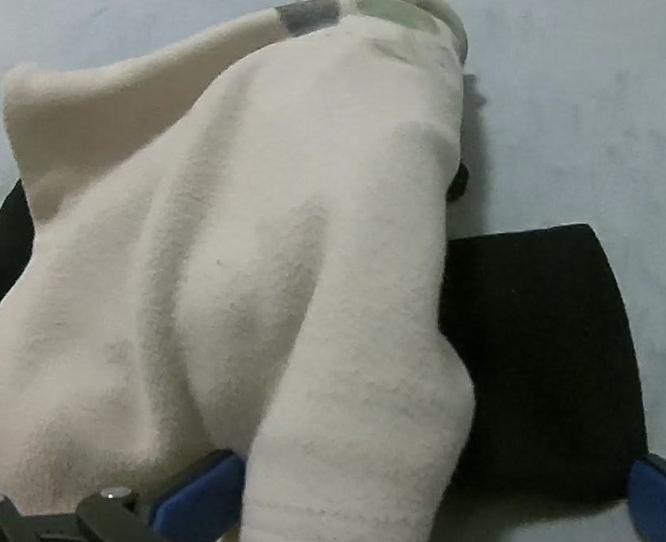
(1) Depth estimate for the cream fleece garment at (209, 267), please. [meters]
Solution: About 0.132 m
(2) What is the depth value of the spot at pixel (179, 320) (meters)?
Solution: About 0.131 m
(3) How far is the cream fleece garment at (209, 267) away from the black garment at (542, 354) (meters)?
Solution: About 0.081 m
